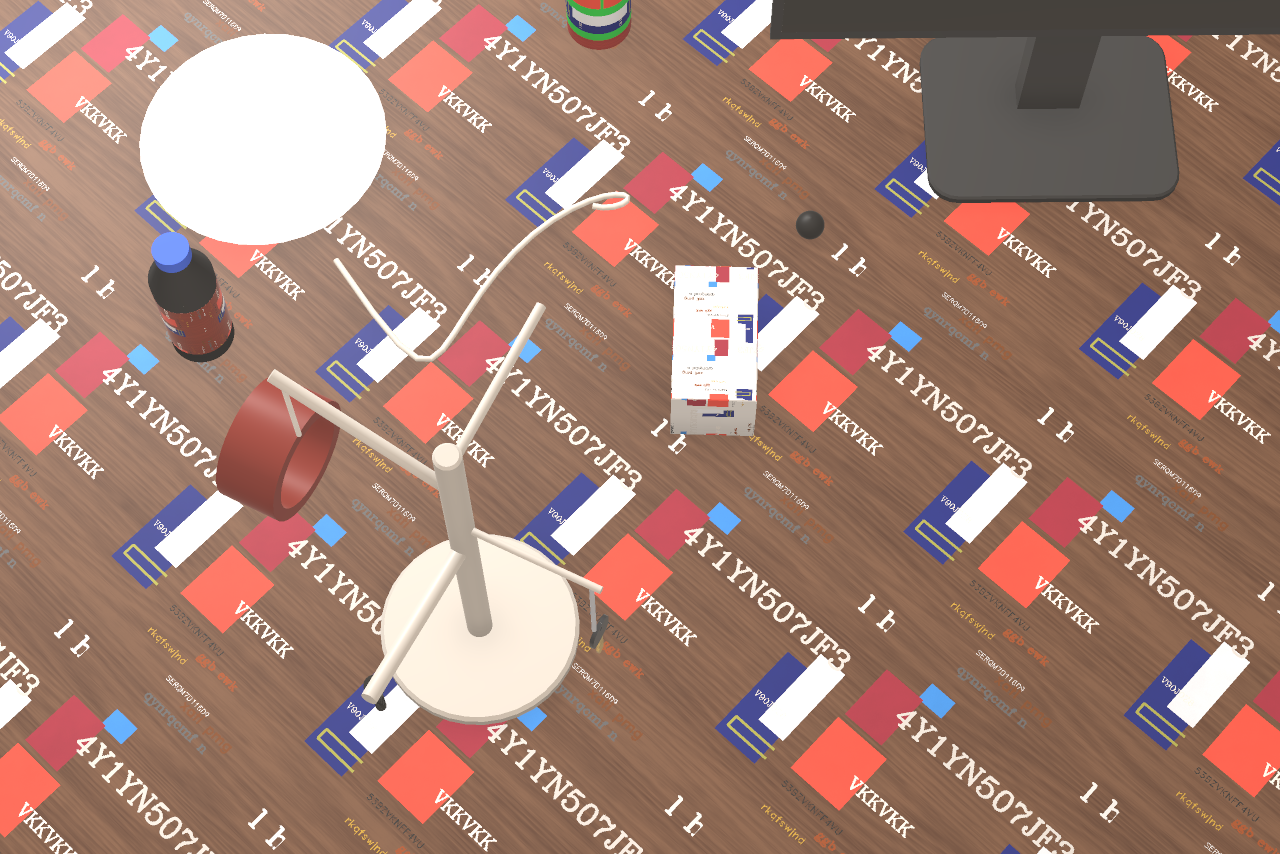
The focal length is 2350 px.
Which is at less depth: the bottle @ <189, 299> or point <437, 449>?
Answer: Point <437, 449>.
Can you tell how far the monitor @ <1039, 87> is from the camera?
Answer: 2.05 m.
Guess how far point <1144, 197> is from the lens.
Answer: 2.04 m.
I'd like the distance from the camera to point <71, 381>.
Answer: 1.98 m.
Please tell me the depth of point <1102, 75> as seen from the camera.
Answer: 2.09 m.
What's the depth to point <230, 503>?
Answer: 1.94 m.
